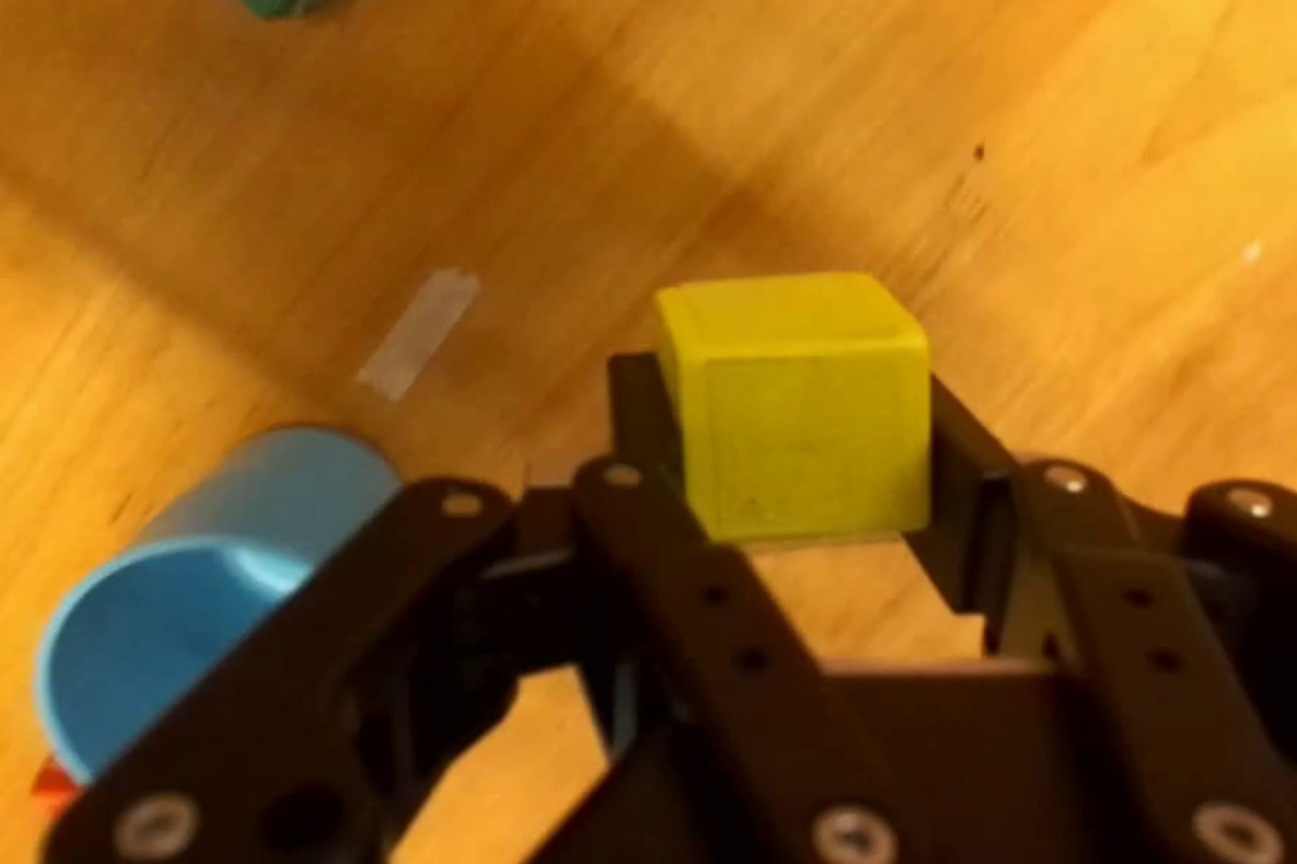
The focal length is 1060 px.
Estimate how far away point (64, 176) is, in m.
0.252
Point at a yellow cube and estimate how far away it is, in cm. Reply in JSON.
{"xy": [804, 442], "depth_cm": 14.6}
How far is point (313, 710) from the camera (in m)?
0.087
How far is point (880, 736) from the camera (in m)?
0.089
